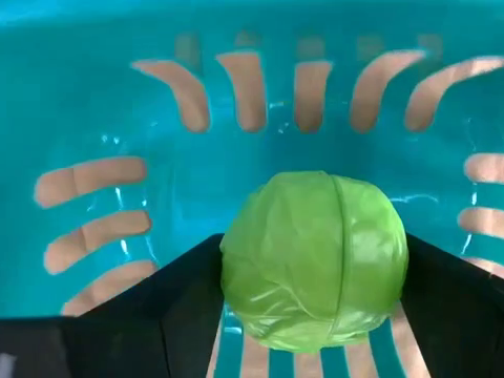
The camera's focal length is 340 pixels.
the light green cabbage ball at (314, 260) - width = 4.8 centimeters.
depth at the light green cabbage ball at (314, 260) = 7.8 centimeters.
